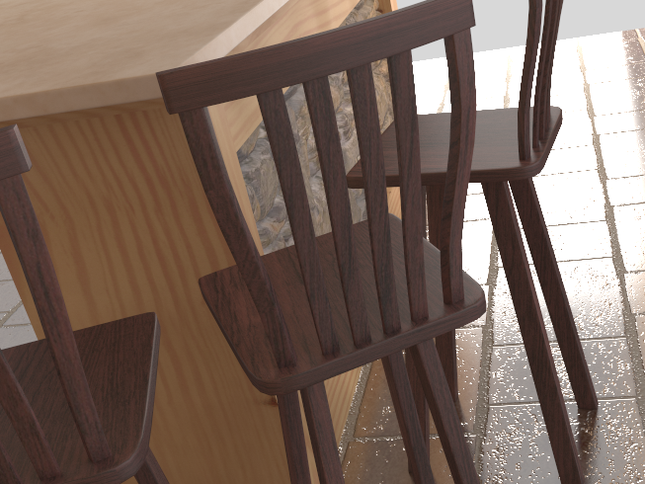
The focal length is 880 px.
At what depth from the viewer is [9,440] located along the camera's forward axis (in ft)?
4.13

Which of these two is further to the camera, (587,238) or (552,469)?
(587,238)

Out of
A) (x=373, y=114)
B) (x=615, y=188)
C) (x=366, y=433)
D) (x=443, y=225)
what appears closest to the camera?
(x=373, y=114)

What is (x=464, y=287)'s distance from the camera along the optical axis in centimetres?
136

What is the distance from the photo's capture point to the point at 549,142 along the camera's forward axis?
1.85m

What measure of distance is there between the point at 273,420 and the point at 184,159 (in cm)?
66

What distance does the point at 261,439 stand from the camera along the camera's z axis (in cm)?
208

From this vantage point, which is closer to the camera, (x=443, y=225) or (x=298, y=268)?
(x=443, y=225)

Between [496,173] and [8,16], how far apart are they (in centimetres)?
141

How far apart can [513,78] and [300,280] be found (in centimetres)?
405

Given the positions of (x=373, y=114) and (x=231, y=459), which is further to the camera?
(x=231, y=459)

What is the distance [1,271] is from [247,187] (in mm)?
2466

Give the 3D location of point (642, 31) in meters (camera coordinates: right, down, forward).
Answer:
(2.07, -1.37, 5.58)

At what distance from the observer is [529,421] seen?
2363 mm

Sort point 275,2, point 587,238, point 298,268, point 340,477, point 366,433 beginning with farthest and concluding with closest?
point 587,238 → point 366,433 → point 275,2 → point 298,268 → point 340,477

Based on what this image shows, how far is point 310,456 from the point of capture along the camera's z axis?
221 centimetres

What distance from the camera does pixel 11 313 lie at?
3731mm

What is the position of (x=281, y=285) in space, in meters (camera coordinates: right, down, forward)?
(-0.07, 0.08, 1.51)

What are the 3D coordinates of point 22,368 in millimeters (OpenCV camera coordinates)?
(-483, 205, 1439)

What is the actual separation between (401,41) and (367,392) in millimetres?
1736

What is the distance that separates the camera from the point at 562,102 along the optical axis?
4.66m

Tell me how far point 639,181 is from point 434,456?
71.3 inches

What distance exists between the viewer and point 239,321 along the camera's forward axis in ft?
4.67
